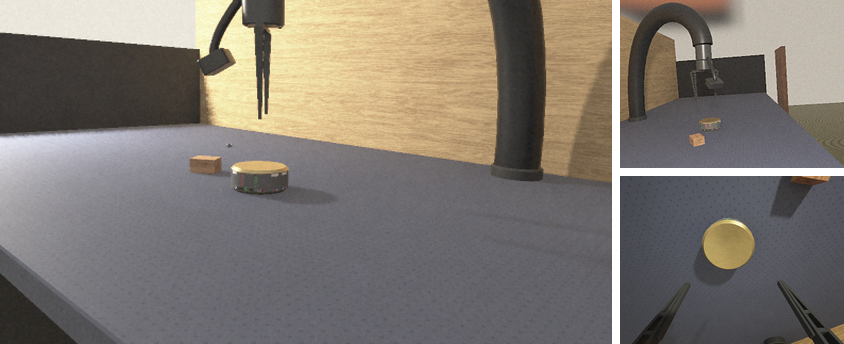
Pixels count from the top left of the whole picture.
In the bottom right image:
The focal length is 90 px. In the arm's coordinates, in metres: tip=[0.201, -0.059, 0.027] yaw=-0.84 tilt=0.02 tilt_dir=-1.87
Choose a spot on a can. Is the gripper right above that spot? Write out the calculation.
Can: at (728, 244)
Going straight down, the gripper lands at: (732, 250)
Error right in the picture ≈ -0.006 m
Error up in the picture ≈ 0.011 m
Picture right, in the arm's axes = (cos(yaw), sin(yaw)) = (cos(-0.84), sin(-0.84)) = (0.667, -0.745)
Picture up, in the arm's axes = (-sin(yaw), cos(yaw)) = (0.745, 0.667)
Move = error right × picture right + error up × picture up = -0.006 × (0.667, -0.745) + 0.011 × (0.745, 0.667) = (0.004, 0.012) m
New position = tip + move = (0.201, -0.059) + (0.004, 0.012) = (0.205, -0.047) m
Length of the move = √(0.004² + 0.012²) = 0.013 m
Lined up (within 0.02 m)? 0.013 < 0.02, so yes
